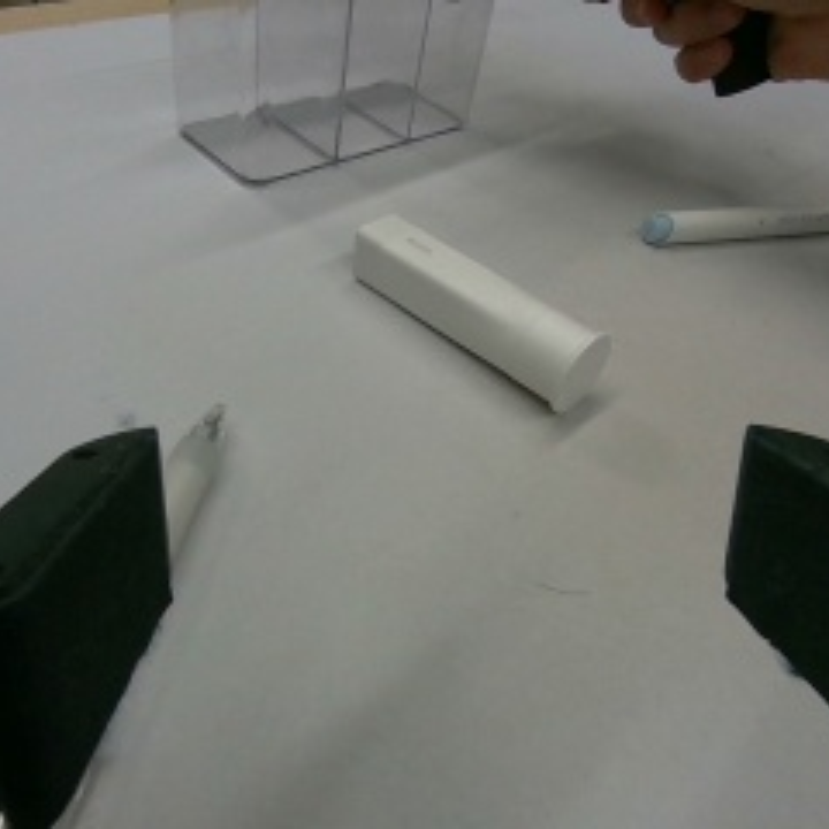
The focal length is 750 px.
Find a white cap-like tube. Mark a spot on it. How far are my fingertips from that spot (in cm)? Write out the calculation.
Where the fingertips would meet: at (454, 464), depth: about 11.4 cm
White cap-like tube: at (454, 295), depth: about 23.2 cm
Ahead = object depth - fingertip depth = 23.2 - 11.4 = 11.8 cm
Right of the fingertips: about 1.0 cm
Down from the fingertips: about -4.4 cm
Straight-line distance = sqrt(ahead^2 + right^2 + down^2) = sqrt(11.8^2 + 1.0^2 + (-4.4)^2) = 12.6 cm
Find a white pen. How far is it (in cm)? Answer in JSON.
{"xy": [744, 222], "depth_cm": 31.0}
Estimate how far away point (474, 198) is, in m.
0.316
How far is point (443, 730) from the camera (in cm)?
15.5
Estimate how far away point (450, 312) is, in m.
0.235
